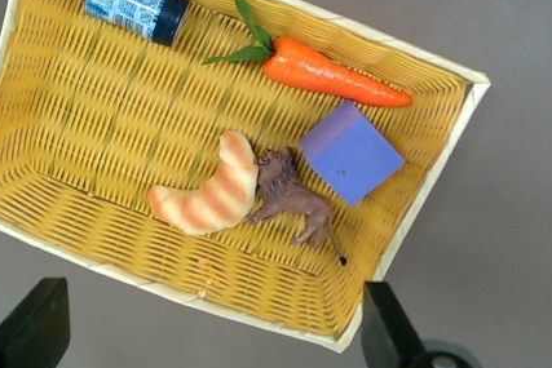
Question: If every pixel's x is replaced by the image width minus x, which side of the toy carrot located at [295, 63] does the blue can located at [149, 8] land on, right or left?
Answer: Right.

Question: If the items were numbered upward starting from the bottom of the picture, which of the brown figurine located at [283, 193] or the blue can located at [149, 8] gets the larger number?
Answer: The blue can.

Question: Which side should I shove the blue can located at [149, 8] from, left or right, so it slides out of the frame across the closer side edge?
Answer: Right.

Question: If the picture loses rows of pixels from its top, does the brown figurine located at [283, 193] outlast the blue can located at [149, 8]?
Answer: Yes.

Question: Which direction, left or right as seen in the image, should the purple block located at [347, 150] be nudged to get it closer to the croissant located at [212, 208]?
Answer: Left.

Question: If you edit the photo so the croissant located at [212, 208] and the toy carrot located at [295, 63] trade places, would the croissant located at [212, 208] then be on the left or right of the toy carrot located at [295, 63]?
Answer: Right.

